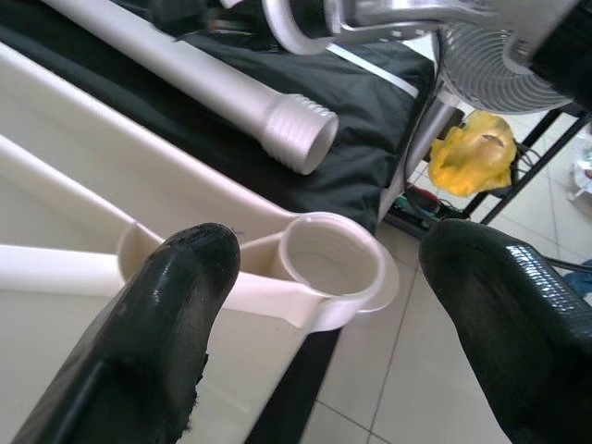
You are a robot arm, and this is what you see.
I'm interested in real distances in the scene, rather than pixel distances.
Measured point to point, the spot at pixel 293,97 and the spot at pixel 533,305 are 291 millimeters apart.
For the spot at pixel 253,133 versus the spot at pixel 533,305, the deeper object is the spot at pixel 253,133.
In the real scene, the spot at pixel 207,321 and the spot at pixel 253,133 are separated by 260 millimeters, point to point.
